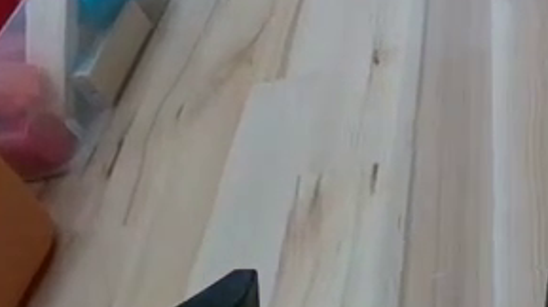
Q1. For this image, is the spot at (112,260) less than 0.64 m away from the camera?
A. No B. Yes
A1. B

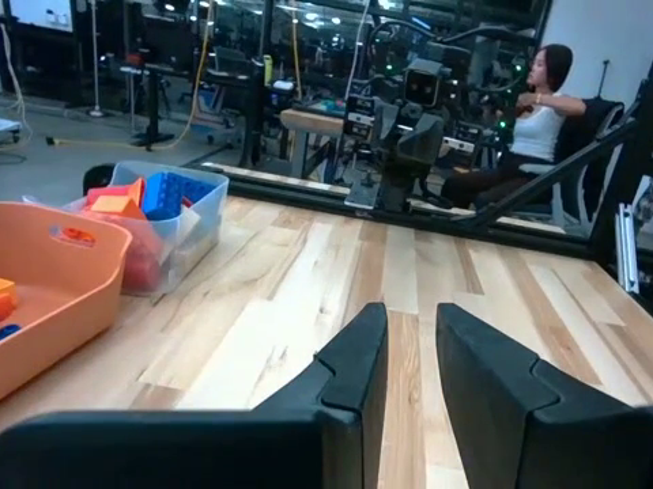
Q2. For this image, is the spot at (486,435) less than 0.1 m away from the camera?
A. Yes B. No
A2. A

